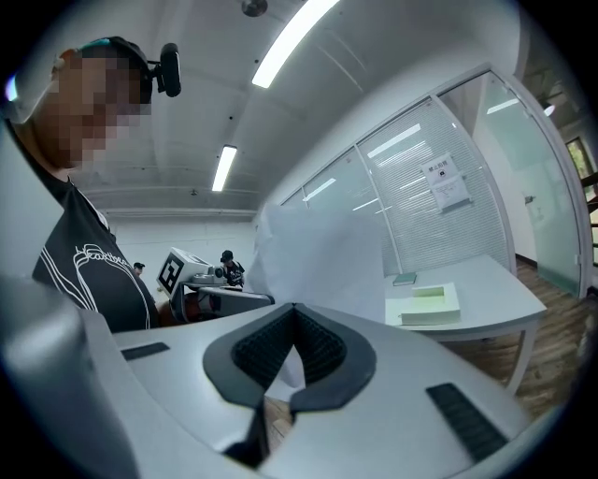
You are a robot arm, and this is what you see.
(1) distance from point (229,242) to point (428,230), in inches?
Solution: 167.2 inches
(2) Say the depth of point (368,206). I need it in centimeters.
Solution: 155.9 centimeters
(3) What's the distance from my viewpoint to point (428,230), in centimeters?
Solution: 106.7 centimeters
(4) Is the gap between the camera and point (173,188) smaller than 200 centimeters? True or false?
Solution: false
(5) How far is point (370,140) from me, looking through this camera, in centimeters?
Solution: 143.9 centimeters
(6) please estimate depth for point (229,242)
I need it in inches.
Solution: 150.8 inches
